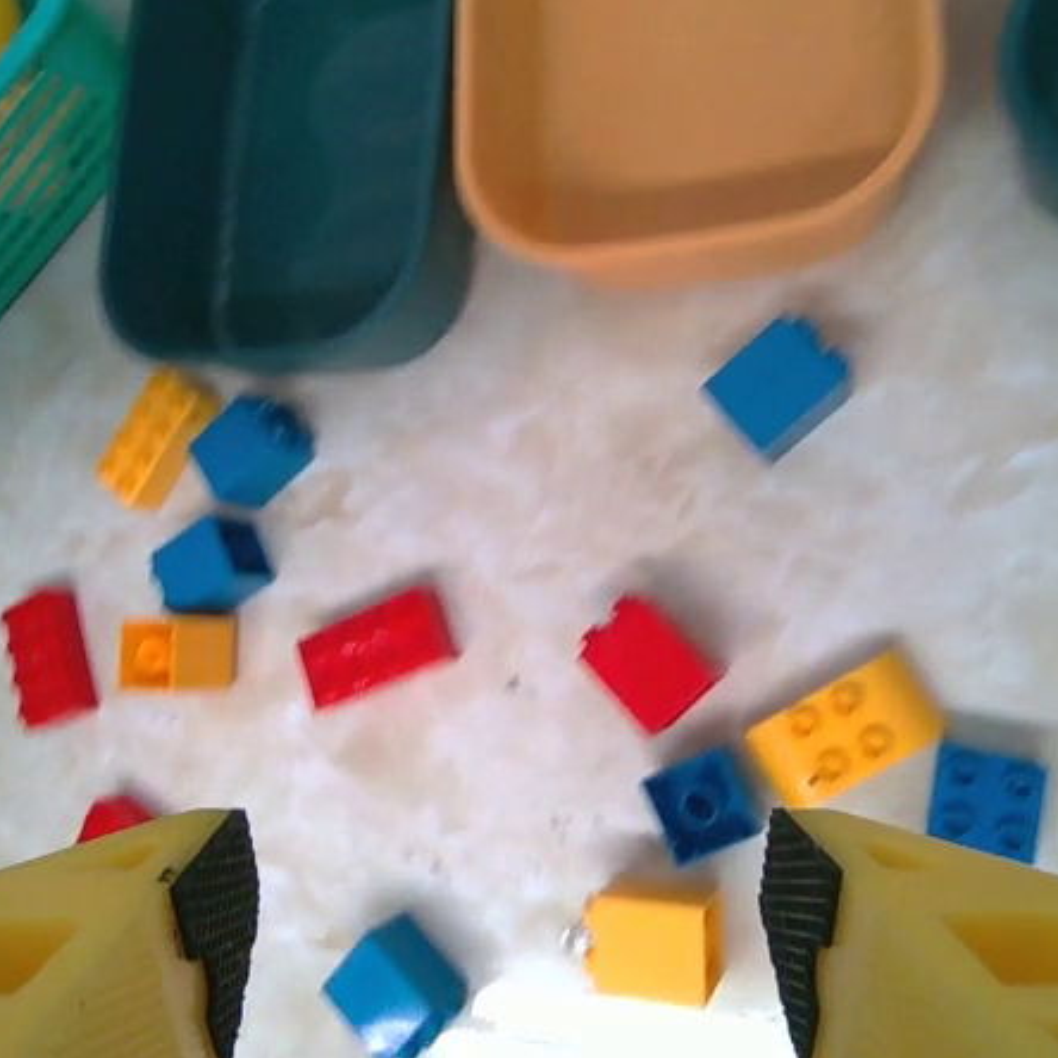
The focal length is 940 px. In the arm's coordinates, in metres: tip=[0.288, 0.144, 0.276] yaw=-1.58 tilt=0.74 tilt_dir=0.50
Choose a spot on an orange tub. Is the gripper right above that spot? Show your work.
Orange tub: pixel (699, 98)
Spot straight below the gripper: (802, 722)
Error right in the image ≈ -0.026 m
Error up in the image ≈ 0.245 m
Image right, in the arm's axes = (cos(yaw), sin(yaw)) = (cos(-1.58), sin(-1.58)) = (-0.009, -1.000)
Image up, in the arm's axes = (-sin(yaw), cos(yaw)) = (1.000, -0.009)
Move = error right × image right + error up × image up = -0.026 × (-0.009, -1.000) + 0.245 × (1.000, -0.009) = (0.245, 0.024) m
Target = tip + move = (0.288, 0.144) + (0.245, 0.024) = (0.533, 0.168) m
Distance to move = √(0.245² + 0.024²) = 0.246 m
Lined up (within 0.02 m)? 0.246 ≥ 0.02, so no
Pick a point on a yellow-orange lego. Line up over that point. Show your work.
Yellow-orange lego: pixel (873, 716)
Spot straight below the gripper: (802, 722)
Error right in the image ≈ 0.022 m
Error up in the image ≈ 0.002 m
Image right, in the arm's axes = (cos(yaw), sin(yaw)) = (cos(-1.58), sin(-1.58)) = (-0.009, -1.000)
Image up, in the arm's axes = (-sin(yaw), cos(yaw)) = (1.000, -0.009)
Move = error right × image right + error up × image up = 0.022 × (-0.009, -1.000) + 0.002 × (1.000, -0.009) = (0.002, -0.022) m
Target = tip + move = (0.288, 0.144) + (0.002, -0.022) = (0.290, 0.122) m
Distance to move = √(0.002² + (-0.022)²) = 0.022 m
Already lined up (within 0.02 m)? 0.022 ≥ 0.02, so no
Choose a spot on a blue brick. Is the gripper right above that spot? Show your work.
Blue brick: pixel (782, 384)
Spot straight below the gripper: (802, 722)
Error right in the image ≈ 0.001 m
Error up in the image ≈ 0.114 m
Image right, in the arm's axes = (cos(yaw), sin(yaw)) = (cos(-1.58), sin(-1.58)) = (-0.009, -1.000)
Image up, in the arm's axes = (-sin(yaw), cos(yaw)) = (1.000, -0.009)
Move = error right × image right + error up × image up = 0.001 × (-0.009, -1.000) + 0.114 × (1.000, -0.009) = (0.114, -0.002) m
Target = tip + move = (0.288, 0.144) + (0.114, -0.002) = (0.402, 0.142) m
Distance to move = √(0.114² + (-0.002)²) = 0.114 m
Lined up (within 0.02 m)? 0.114 ≥ 0.02, so no
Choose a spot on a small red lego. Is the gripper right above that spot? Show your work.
Small red lego: pixel (644, 658)
Spot straight below the gripper: (802, 722)
Error right in the image ≈ -0.051 m
Error up in the image ≈ 0.022 m
Image right, in the arm's axes = (cos(yaw), sin(yaw)) = (cos(-1.58), sin(-1.58)) = (-0.009, -1.000)
Image up, in the arm's axes = (-sin(yaw), cos(yaw)) = (1.000, -0.009)
Move = error right × image right + error up × image up = -0.051 × (-0.009, -1.000) + 0.022 × (1.000, -0.009) = (0.022, 0.051) m
Target = tip + move = (0.288, 0.144) + (0.022, 0.051) = (0.310, 0.195) m
Distance to move = √(0.022² + 0.051²) = 0.056 m
Lined up (within 0.02 m)? 0.056 ≥ 0.02, so no
